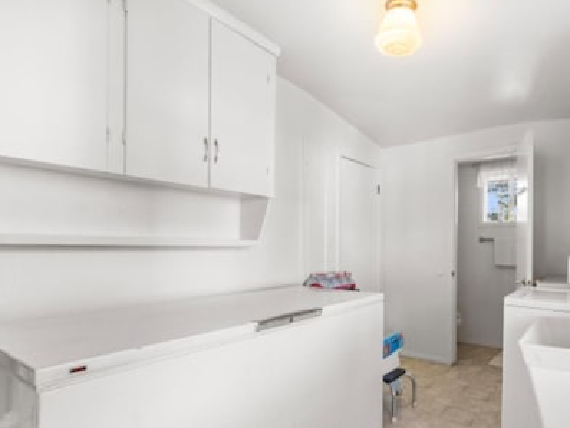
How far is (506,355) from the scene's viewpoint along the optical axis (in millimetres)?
1667

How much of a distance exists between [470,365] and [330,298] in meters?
2.23

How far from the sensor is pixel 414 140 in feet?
12.1

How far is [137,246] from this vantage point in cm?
184

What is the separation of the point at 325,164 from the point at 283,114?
599mm

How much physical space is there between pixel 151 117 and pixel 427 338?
3172 mm

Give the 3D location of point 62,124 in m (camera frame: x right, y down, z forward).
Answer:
(-0.79, -0.32, 1.49)

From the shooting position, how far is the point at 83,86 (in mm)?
1539

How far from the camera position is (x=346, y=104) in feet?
10.1

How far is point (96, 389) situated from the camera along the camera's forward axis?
3.22 ft

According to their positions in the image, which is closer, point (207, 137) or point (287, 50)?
point (207, 137)

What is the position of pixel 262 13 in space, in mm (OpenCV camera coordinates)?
(-94, -1027, 2019)

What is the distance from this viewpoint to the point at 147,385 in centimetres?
107

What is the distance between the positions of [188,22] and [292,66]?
871 millimetres

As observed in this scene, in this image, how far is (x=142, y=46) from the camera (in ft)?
5.61

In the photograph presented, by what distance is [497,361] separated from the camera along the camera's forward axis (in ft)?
10.6

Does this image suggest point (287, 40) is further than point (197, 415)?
Yes

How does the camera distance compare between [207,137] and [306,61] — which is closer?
[207,137]

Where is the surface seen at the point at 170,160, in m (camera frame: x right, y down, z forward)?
(-0.50, -0.24, 1.78)

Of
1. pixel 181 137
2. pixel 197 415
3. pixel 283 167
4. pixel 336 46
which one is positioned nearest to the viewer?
pixel 197 415

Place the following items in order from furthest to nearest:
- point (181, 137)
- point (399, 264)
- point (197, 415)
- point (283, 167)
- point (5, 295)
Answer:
point (399, 264)
point (283, 167)
point (181, 137)
point (5, 295)
point (197, 415)

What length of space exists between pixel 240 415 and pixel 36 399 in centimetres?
65

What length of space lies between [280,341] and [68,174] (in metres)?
1.14
